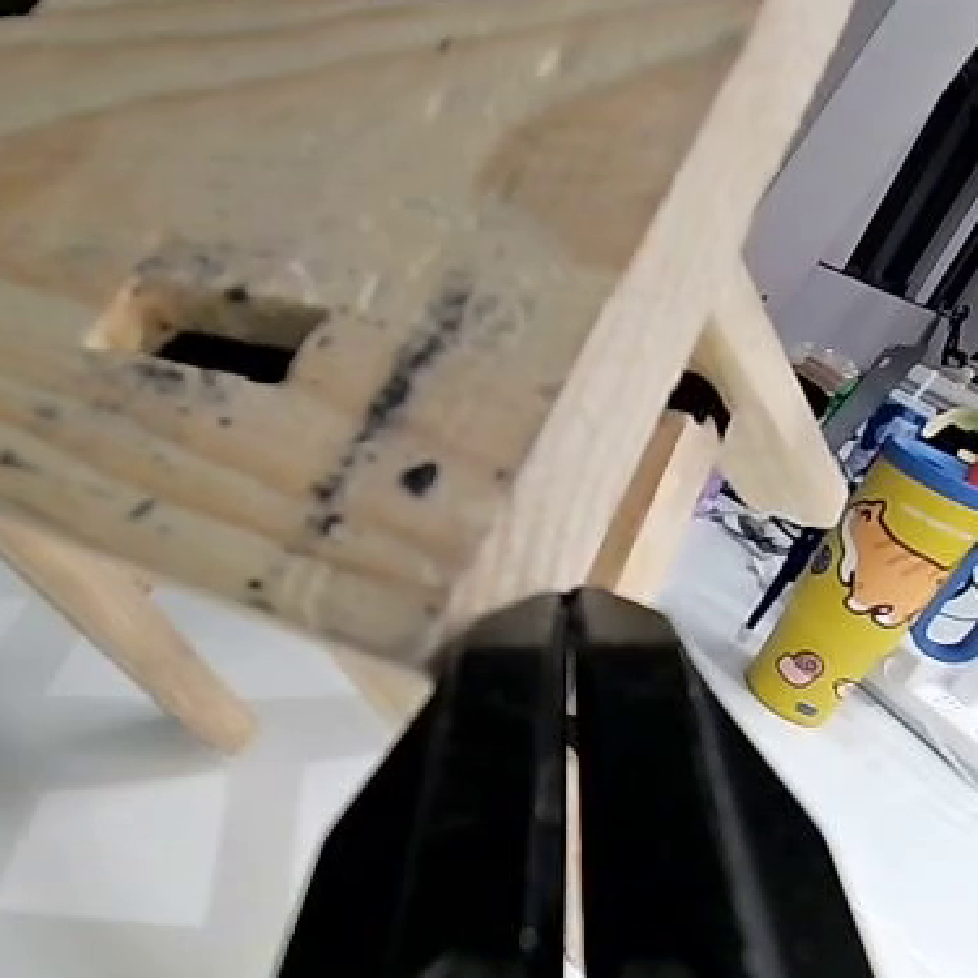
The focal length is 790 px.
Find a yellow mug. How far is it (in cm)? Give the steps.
Location: (856, 606)
Endpoints: (817, 552), (973, 656)
Apparent span = sqrt((973 - 817)^2 + (656 - 552)^2) = 187 px
Real span: about 13.0 cm
Distance = focal length * real span / apparent span = 790 * 13.0 / 187 = 54.9 cm
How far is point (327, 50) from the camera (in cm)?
12.9
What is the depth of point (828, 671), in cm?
55.3
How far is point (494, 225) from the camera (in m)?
0.10
